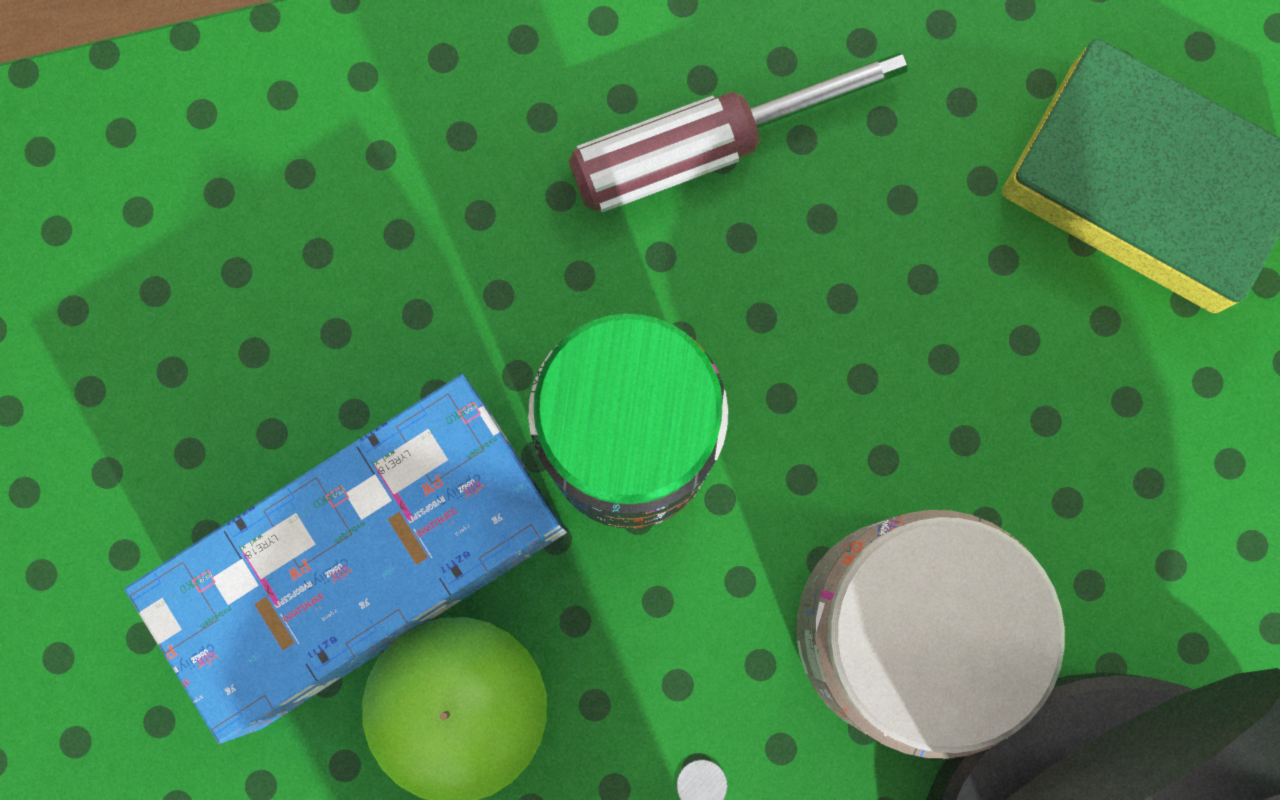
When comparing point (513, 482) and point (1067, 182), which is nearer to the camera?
point (513, 482)

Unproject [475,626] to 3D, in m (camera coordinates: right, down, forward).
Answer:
(-0.058, 0.079, 0.643)

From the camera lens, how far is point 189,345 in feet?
2.283

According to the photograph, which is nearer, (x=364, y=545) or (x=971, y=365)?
(x=364, y=545)

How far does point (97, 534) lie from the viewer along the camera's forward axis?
0.688 metres

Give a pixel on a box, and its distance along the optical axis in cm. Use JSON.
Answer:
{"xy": [344, 561], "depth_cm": 61.5}

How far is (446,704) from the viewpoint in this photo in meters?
0.622

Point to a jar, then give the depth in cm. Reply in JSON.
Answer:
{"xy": [931, 633], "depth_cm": 58.8}

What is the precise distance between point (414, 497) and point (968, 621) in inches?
7.36

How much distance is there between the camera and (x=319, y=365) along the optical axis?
2.281 ft

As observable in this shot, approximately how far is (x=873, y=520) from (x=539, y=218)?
171 mm

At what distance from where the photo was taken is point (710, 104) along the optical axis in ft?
2.237

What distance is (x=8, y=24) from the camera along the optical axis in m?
1.465

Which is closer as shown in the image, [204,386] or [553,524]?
[553,524]

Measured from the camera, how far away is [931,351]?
0.696 metres

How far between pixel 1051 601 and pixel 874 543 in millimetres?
59

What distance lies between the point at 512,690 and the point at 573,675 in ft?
0.183

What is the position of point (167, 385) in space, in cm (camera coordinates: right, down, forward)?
(-17.8, -0.5, 69.4)

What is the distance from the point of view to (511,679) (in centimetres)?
63.2
